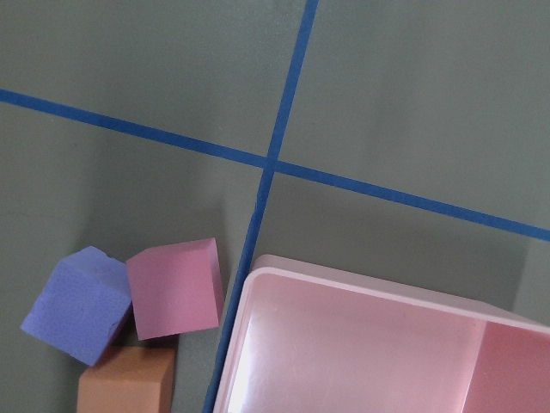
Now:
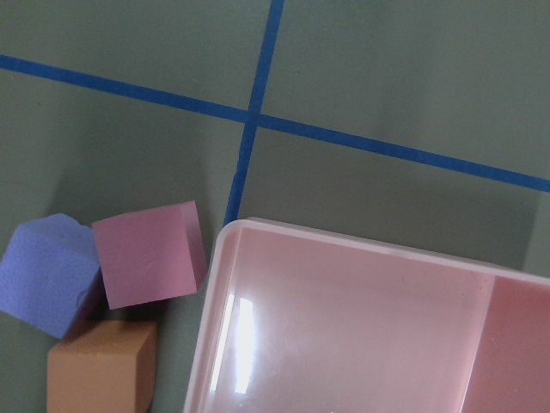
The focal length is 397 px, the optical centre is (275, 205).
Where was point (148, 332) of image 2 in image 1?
[168, 360]
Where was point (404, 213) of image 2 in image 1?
[406, 254]
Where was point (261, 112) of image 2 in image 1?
[279, 158]
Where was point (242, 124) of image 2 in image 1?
[261, 169]
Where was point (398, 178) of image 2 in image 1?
[401, 222]
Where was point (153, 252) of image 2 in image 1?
[181, 289]
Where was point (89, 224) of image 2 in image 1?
[119, 258]
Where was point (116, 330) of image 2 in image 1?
[138, 358]
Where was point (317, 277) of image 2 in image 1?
[325, 311]
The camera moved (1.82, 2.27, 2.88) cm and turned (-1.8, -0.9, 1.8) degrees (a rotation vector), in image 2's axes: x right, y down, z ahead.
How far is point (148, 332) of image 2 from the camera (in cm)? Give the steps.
Match in image 1: (168, 360)
Lens distortion: small
With the camera's turn undone = (168, 360) rotated by (1.8, 0.9, -1.8) degrees = (181, 348)
Disparity in x = 181 - 148 = 33 px
Pixels from centre = 181 - 275 = -94 px
Depth = (focal length * move right - pixels from centre * move ahead) / disparity = (397 * 1.82 - (-94) * 2.88) / 33 = (722.54 - (-270.72)) / 33 = 993.26 / 33 = 30.1 cm
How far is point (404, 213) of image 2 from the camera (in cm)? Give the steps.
Match in image 1: (406, 254)
Lens distortion: small
With the camera's turn undone = (406, 254) rotated by (1.8, 0.9, -1.8) degrees = (414, 237)
Disparity in y = 237 - 213 = 24 px
Pixels from centre = 237 - 205 = 32 px
Depth = (focal length * move down - pixels from centre * move ahead) / disparity = (397 * 2.27 - 32 * 2.88) / 24 = (901.19 - 92.16) / 24 = 809.03 / 24 = 33.7 cm
